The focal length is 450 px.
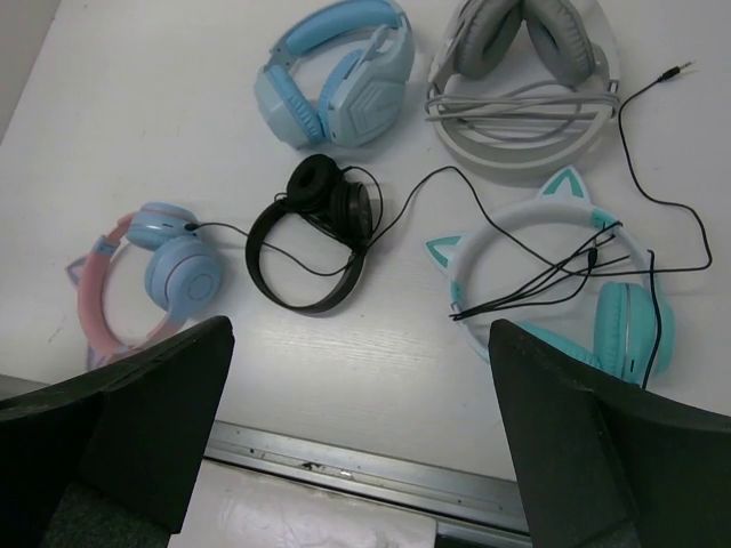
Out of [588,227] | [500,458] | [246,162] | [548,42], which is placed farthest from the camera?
[246,162]

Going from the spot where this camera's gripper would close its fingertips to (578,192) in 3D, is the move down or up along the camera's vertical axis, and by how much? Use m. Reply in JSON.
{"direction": "up", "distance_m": 0.096}

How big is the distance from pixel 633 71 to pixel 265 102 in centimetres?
40.5

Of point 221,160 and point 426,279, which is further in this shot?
point 221,160

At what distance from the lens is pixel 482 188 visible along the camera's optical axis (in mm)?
492

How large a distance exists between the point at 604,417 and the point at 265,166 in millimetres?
564

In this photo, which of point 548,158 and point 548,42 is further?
point 548,42

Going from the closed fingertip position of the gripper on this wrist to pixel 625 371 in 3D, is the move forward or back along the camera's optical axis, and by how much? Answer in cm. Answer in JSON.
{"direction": "forward", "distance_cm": 19.7}

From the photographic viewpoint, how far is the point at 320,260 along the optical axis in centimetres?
52.1

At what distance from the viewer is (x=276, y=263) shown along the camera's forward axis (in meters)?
0.535

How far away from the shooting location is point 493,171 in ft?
1.522

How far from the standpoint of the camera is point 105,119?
69.7 centimetres

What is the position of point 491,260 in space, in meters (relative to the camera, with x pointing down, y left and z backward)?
(-0.010, -0.120, -0.464)

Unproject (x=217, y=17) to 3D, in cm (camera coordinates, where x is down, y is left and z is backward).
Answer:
(-39.6, 24.7, -69.4)

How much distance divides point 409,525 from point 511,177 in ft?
1.172

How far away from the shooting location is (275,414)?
48.3 cm

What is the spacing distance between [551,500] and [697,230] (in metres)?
0.432

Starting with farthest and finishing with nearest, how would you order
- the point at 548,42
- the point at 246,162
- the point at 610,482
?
the point at 246,162 → the point at 548,42 → the point at 610,482

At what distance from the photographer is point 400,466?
17.10 inches

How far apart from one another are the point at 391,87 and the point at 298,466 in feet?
1.371

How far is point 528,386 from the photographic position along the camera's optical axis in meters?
0.112

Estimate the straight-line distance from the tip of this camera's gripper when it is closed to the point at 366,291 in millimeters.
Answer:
346

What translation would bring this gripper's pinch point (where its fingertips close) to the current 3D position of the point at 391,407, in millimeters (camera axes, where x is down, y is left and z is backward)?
(118, -22, -303)

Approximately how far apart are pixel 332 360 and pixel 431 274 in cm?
14.0

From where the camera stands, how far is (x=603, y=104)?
0.463m

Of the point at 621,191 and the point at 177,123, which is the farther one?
the point at 177,123

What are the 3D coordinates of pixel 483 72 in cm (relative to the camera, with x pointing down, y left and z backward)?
(-22.7, -12.4, -51.1)
